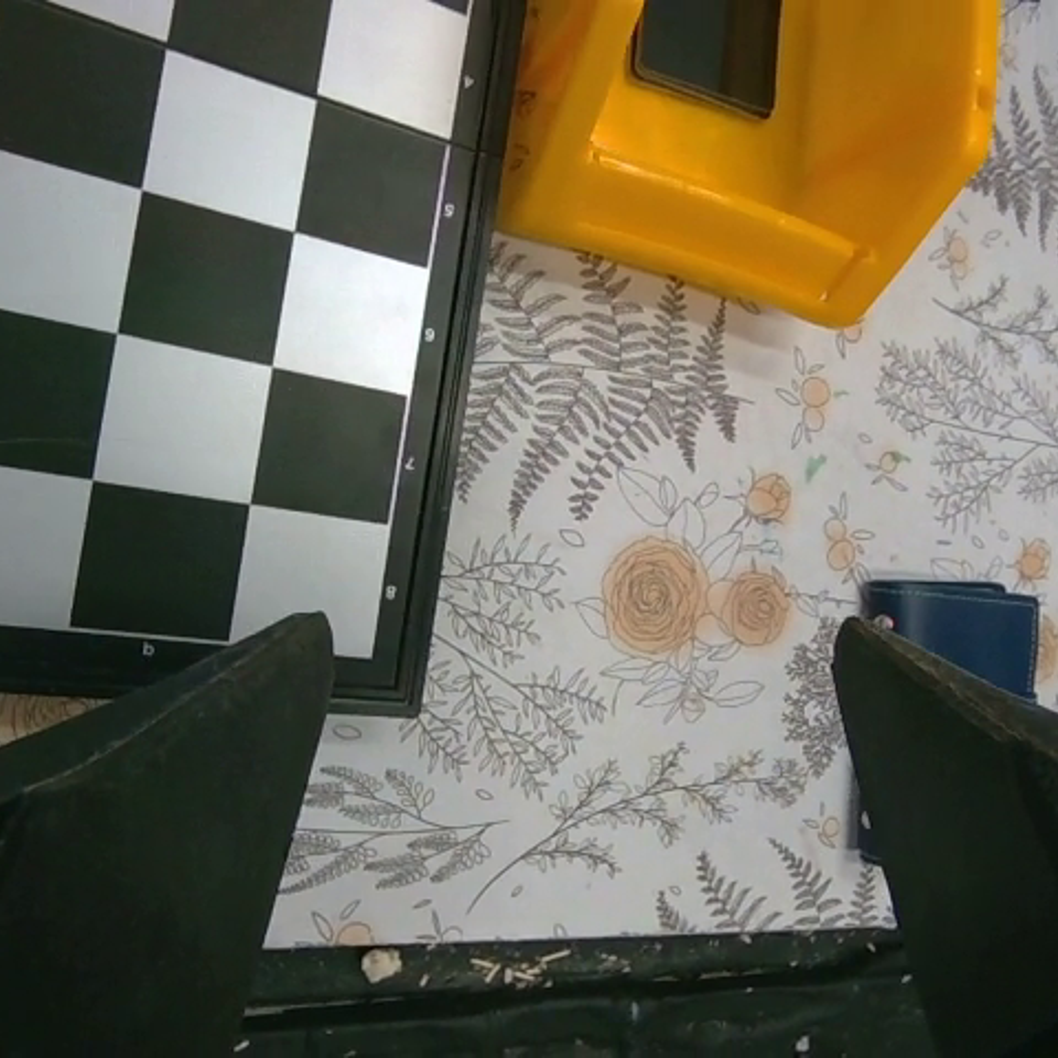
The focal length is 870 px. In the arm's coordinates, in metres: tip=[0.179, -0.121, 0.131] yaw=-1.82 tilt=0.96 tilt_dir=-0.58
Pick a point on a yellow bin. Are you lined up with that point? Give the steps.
Yellow bin: pixel (869, 98)
Spot straight below the gripper: (431, 604)
Offset right in the picture: about 0.135 m
Offset up in the picture: about 0.162 m
Picture right, in the arm's axes = (cos(yaw), sin(yaw)) = (cos(-1.82), sin(-1.82)) = (-0.247, -0.969)
Picture up, in the arm's axes = (-sin(yaw), cos(yaw)) = (0.969, -0.247)
Move = offset right * picture right + offset up * picture up = 0.135 * (-0.247, -0.969) + 0.162 * (0.969, -0.247) = (0.124, -0.171) m
New position = tip + move = (0.179, -0.121) + (0.124, -0.171) = (0.303, -0.292) m
Distance to move = sqrt(0.124^2 + (-0.171)^2) = 0.211 m
Lined up (within 0.02 m)? 0.211 >= 0.02, so no
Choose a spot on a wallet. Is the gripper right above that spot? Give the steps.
Wallet: pixel (977, 627)
Spot straight below the gripper: (431, 604)
Offset right in the picture: about 0.213 m
Offset up in the picture: about -0.013 m
Picture right, in the arm's axes = (cos(yaw), sin(yaw)) = (cos(-1.82), sin(-1.82)) = (-0.247, -0.969)
Picture up, in the arm's axes = (-sin(yaw), cos(yaw)) = (0.969, -0.247)
Move = offset right * picture right + offset up * picture up = 0.213 * (-0.247, -0.969) + (-0.013) * (0.969, -0.247) = (-0.065, -0.203) m
New position = tip + move = (0.179, -0.121) + (-0.065, -0.203) = (0.114, -0.324) m
Distance to move = sqrt((-0.065)^2 + (-0.203)^2) = 0.213 m
Lined up (within 0.02 m)? 0.213 >= 0.02, so no
